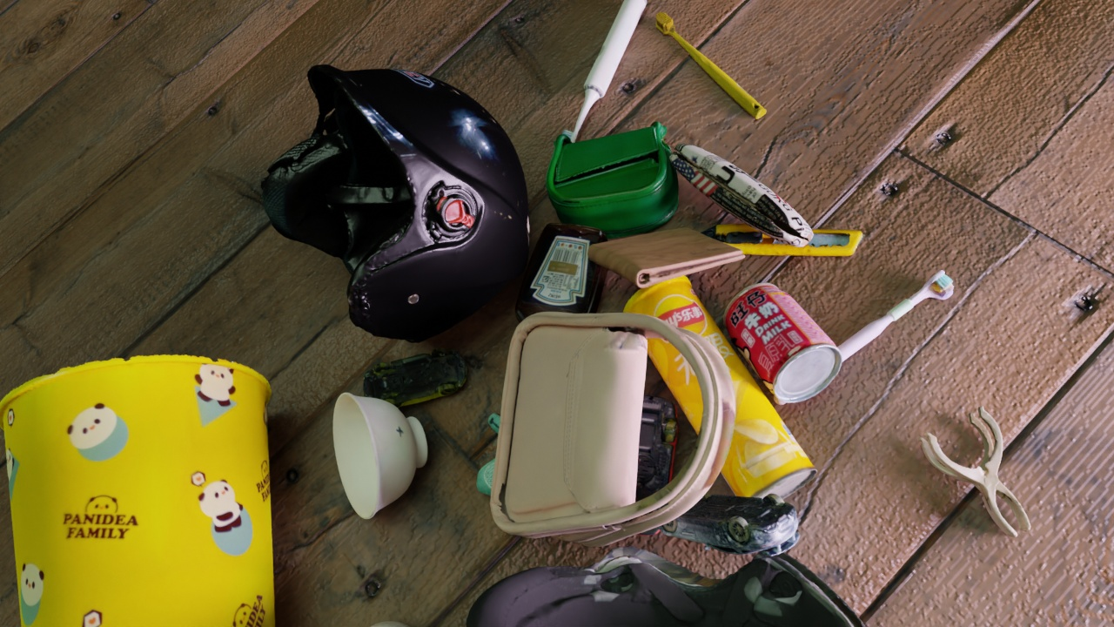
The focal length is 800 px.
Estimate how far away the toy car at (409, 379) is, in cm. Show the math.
Edge pixels: (363, 391), (468, 368)
Physical size across the view ≈ 10.8 cm
Apparent size = √((468 − 363)² + (391 − 368)²) = 107 px
Depth = focal length × physical size ÷ apparent size = 800 × 10.8 ÷ 107 = 80.7 cm
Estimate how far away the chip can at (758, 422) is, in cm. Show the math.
Edge pixels: (646, 289), (786, 497)
Physical size across the view ≈ 22.1 cm
Apparent size = √((786 − 646)² + (497 − 289)²) = 251 px
Depth = focal length × physical size ÷ apparent size = 800 × 22.1 ÷ 251 = 70.4 cm
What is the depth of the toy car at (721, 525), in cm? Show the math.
Edge pixels: (662, 526), (798, 526)
Physical size across the view ≈ 10.6 cm
Apparent size = 798 − 662 = 136 px
Depth = focal length × physical size ÷ apparent size = 800 × 10.6 ÷ 136 = 62.4 cm
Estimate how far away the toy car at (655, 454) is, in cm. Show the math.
Edge pixels: (661, 397), (652, 494)
Physical size across the view ≈ 8.6 cm
Apparent size = √((661 − 652)² + (494 − 397)²) = 97 px
Depth = focal length × physical size ÷ apparent size = 800 × 8.6 ÷ 97 = 70.9 cm
